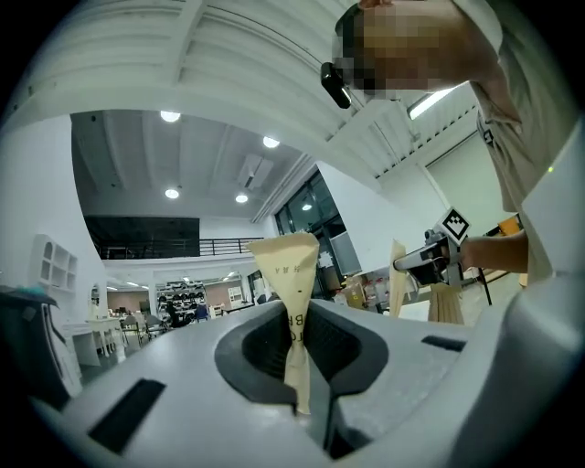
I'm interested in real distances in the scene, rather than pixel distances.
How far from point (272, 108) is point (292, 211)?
5415 mm

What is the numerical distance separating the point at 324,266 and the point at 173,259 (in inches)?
238.01

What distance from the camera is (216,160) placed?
4.935 meters

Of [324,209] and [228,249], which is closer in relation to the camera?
[324,209]

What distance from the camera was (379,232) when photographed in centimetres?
312.7

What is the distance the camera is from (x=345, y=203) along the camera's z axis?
3826mm

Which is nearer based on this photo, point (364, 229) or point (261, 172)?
point (364, 229)

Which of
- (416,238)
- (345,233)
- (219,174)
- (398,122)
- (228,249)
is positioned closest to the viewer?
(398,122)

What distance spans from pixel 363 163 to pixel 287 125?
1821 mm

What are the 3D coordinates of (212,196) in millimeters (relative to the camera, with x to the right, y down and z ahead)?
(-4376, -1916, 6638)

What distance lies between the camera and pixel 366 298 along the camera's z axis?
2.762 meters

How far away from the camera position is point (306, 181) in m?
5.490

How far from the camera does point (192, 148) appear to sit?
4092mm

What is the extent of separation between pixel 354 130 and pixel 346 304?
3.344 m

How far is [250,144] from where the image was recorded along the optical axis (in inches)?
187.81

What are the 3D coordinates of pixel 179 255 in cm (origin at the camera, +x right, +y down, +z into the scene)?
(-529.7, 105.3, 526.3)

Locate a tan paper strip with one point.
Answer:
[287,273]

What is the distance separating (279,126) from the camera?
45.54 inches
